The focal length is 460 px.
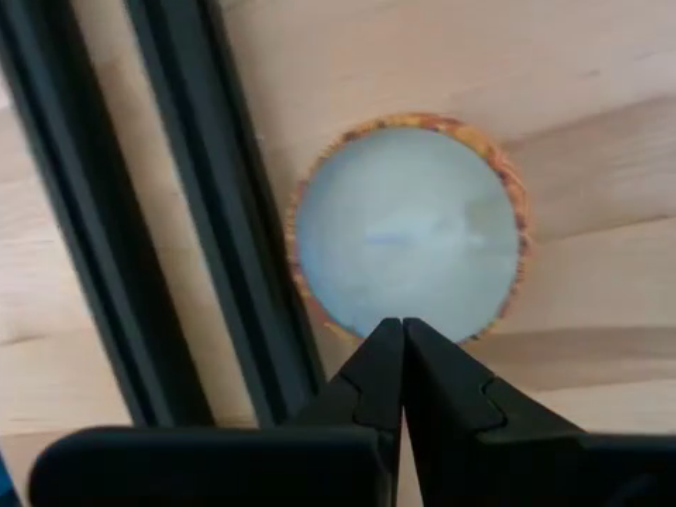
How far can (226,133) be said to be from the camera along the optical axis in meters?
0.15

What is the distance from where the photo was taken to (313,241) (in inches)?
5.41

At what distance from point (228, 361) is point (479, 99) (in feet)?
0.43

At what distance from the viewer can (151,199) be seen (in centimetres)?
17.6

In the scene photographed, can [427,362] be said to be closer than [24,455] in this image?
Yes

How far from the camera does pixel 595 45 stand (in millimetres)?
121

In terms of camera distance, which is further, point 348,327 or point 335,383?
point 348,327

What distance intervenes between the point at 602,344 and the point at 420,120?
0.09 m

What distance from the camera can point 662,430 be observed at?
13.5 centimetres

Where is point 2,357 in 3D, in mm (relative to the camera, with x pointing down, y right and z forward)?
(48, -155, 214)

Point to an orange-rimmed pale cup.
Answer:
[404,231]

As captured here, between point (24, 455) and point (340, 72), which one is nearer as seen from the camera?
point (340, 72)

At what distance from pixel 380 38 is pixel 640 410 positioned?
140 millimetres

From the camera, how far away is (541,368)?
14.3cm

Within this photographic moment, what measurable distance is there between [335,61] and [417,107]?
0.099 ft

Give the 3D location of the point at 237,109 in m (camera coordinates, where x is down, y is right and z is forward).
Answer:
(-0.048, -0.033, 0.152)

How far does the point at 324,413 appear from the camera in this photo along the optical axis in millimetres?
62

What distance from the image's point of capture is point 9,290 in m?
0.20
